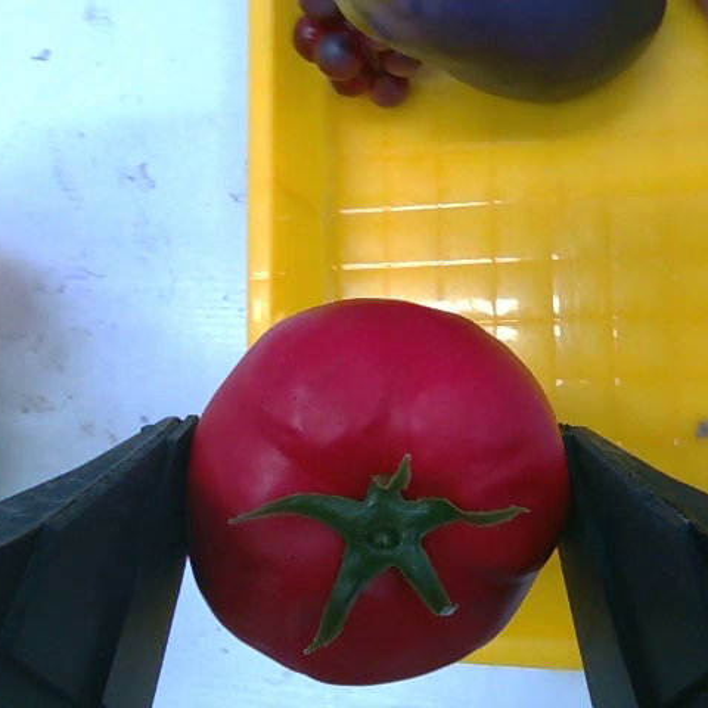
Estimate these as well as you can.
<question>If one arm comes in from the left edge of the photo and another from the right, which arm is nearer to the yellow tray at (705,279), right or left?</question>
<answer>right</answer>
<question>Looking at a transparency of this image from its reverse side, is the yellow tray at (705,279) to the left or right?</question>
<answer>left</answer>
